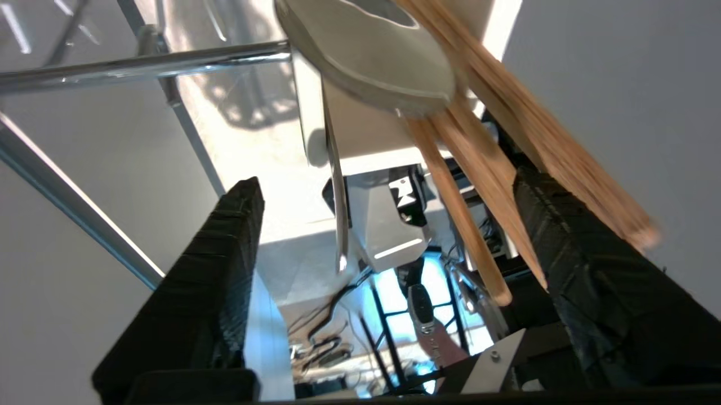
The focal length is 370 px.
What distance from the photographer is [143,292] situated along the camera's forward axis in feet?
1.44

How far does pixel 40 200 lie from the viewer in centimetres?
30.3

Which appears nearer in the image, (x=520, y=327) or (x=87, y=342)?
(x=87, y=342)

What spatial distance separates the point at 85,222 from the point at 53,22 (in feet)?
0.69

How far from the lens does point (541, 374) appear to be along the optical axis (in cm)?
37.3

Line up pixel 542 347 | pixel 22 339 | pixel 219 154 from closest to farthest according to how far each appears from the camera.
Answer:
pixel 22 339 < pixel 542 347 < pixel 219 154

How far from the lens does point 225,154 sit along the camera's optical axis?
0.89m

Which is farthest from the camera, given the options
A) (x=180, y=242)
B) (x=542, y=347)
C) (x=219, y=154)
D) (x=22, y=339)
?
(x=219, y=154)

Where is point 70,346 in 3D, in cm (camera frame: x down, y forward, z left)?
(11.5, 30.0, 23.8)

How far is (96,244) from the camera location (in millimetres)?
365

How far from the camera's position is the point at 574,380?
0.36 metres

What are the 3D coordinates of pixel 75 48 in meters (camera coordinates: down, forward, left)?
(-0.175, 0.403, 0.314)

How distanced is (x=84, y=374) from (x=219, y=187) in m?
0.67

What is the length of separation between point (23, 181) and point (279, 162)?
2.154 ft

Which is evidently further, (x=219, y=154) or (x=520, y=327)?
(x=219, y=154)

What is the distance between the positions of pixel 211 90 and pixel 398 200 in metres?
0.45

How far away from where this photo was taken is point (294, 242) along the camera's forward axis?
1.22 m

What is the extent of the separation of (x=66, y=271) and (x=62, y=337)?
0.06 metres

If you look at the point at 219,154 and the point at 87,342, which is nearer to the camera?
the point at 87,342

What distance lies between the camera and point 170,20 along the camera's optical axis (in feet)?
2.12

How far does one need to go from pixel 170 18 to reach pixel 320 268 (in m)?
0.94

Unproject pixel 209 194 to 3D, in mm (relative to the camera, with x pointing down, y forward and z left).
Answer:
(-28, 834, 343)

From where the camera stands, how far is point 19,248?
0.27 meters
